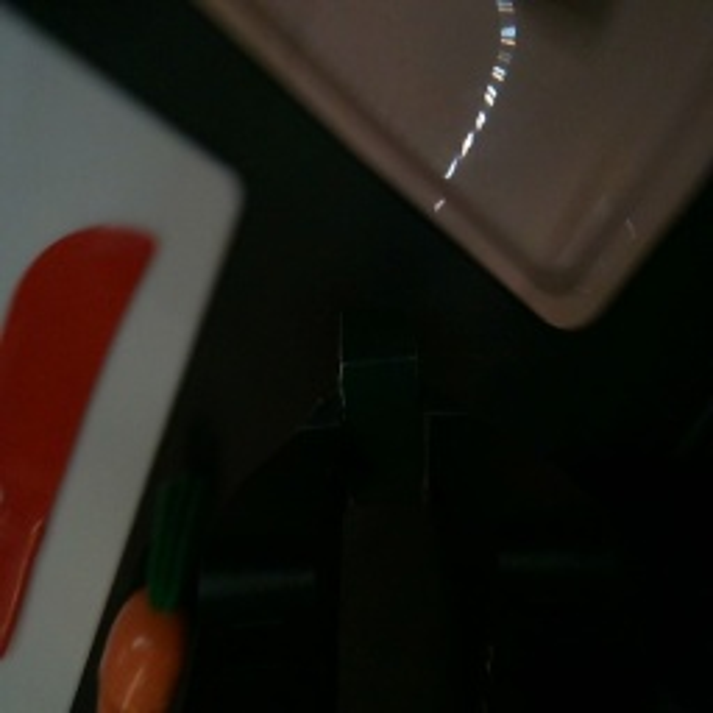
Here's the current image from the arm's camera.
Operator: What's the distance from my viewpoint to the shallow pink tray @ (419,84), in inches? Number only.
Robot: 6.4
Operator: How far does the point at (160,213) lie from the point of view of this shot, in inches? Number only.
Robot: 7.0
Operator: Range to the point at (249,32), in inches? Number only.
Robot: 6.3
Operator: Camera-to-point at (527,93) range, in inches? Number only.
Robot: 6.3
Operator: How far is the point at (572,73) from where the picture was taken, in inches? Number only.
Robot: 6.2
